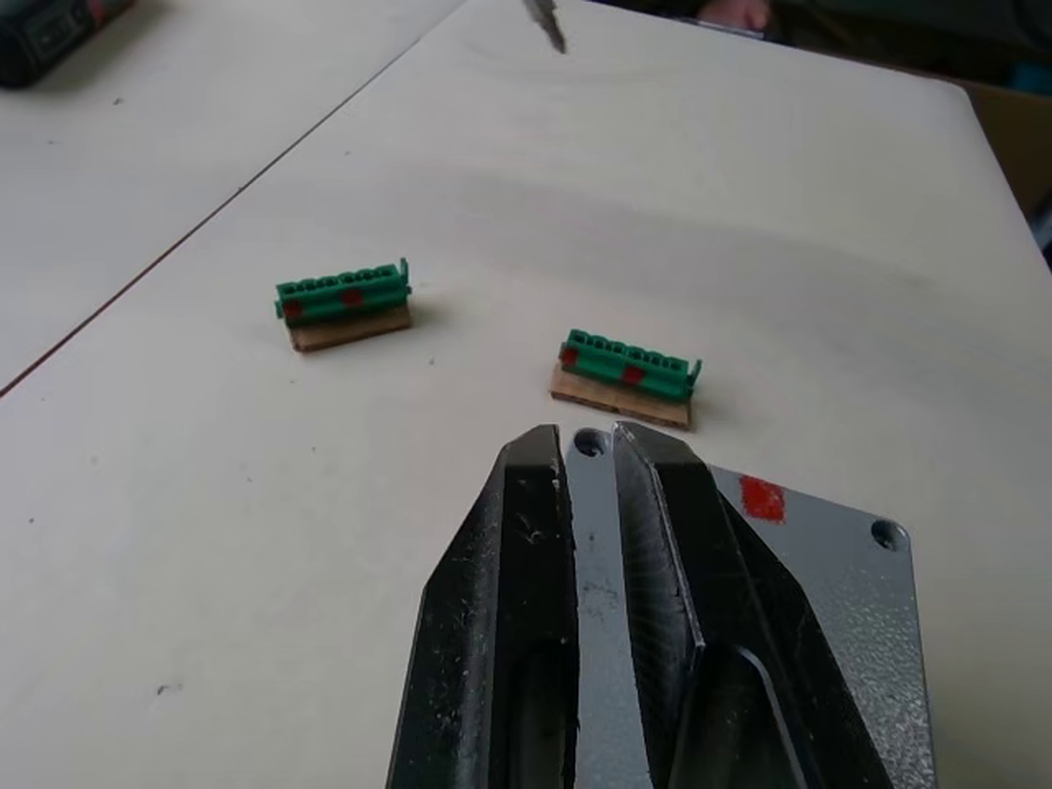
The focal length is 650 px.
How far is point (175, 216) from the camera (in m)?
0.277
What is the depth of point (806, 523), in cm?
14.6
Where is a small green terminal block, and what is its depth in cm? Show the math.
Position in the image: (597, 357)
Edge pixels: (561, 348), (694, 383)
Size in pixels = √((694 - 561)² + (383 - 348)²) = 138 px
True size ≈ 4.9 cm
Depth = focal length × true size / size in pixels = 650 × 4.9 / 138 = 23.1 cm
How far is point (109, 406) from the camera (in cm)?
20.6
